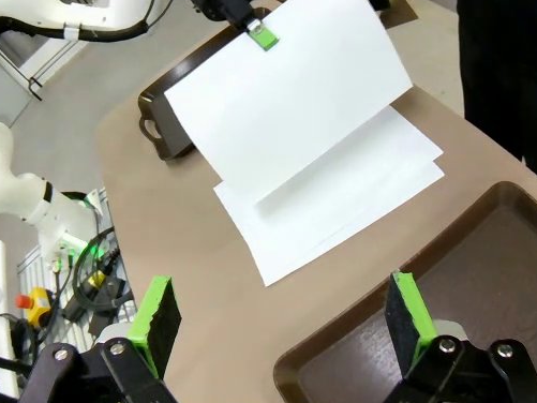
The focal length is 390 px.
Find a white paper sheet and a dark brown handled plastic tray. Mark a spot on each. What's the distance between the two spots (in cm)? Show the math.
White paper sheet: at (262, 114), depth ≈ 50.2 cm
Dark brown handled plastic tray: at (495, 277), depth ≈ 40.2 cm
Offset across the image ≈ 34.6 cm
Depth offset = 50.2 − 40.2 = 10.0 cm
Straight-line distance = √(offset across the image² + depth offset²) = √(34.6² + 10.0²) = 36.0 cm
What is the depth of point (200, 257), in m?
0.600
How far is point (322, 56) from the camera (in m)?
0.491
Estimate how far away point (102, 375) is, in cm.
8.5
